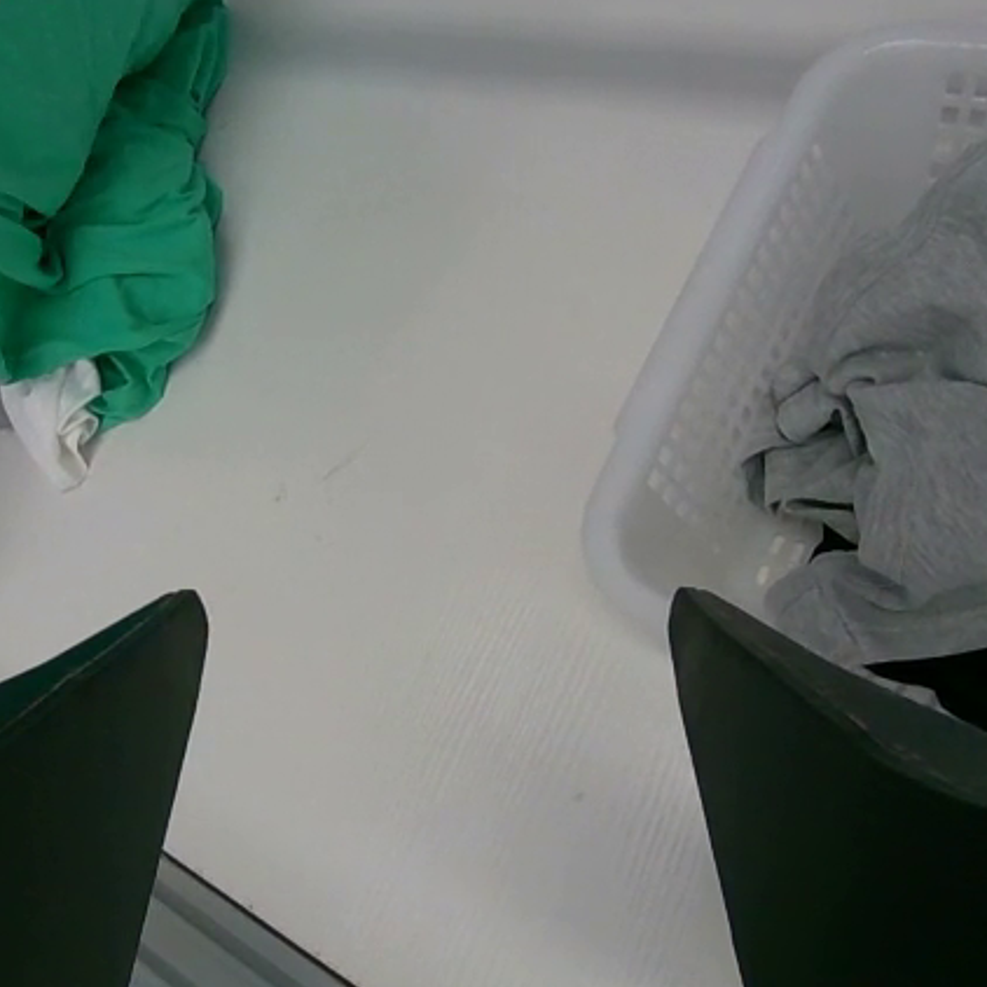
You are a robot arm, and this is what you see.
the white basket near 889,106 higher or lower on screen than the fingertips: higher
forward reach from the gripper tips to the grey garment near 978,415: 12.3 cm
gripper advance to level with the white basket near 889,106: 28.3 cm
